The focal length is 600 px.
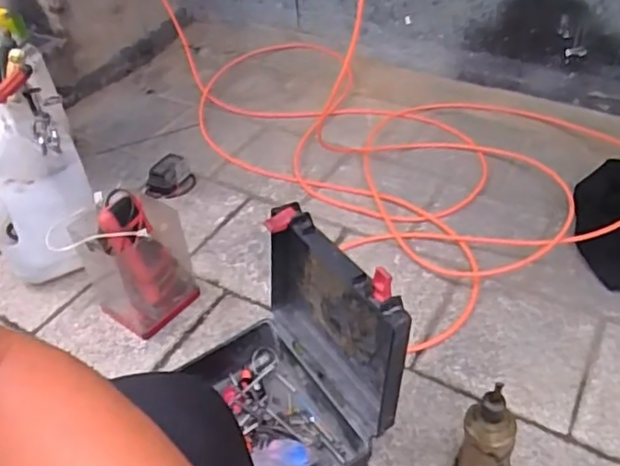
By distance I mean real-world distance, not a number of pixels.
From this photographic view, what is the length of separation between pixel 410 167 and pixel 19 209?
0.808 metres

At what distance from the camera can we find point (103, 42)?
172.8 cm

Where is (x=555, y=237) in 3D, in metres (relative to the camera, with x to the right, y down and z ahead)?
(0.461, 0.007, 1.117)

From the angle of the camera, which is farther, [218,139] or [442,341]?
[218,139]

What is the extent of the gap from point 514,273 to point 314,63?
3.057ft

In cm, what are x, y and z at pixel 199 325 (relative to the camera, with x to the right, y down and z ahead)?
(-19.6, 16.2, 110.8)

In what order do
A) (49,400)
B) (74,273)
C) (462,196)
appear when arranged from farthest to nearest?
(462,196)
(74,273)
(49,400)

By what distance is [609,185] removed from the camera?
1.159 meters

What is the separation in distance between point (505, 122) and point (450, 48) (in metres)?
0.273

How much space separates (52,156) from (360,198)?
61.2cm

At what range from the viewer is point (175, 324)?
112.5cm

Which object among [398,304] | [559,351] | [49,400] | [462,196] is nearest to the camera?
[49,400]

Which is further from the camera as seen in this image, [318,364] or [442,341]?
[442,341]

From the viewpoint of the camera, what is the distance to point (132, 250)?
1.025 m

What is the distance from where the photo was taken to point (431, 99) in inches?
63.21

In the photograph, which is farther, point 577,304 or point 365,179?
point 365,179

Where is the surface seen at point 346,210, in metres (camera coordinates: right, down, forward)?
(0.080, -0.050, 1.283)

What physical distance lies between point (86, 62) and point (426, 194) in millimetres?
1072

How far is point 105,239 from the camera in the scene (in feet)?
3.240

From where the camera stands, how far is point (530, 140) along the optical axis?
141.9 cm

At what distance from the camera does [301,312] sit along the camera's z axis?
0.979m

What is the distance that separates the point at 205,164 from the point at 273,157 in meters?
0.161

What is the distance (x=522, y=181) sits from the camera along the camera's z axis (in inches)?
51.38
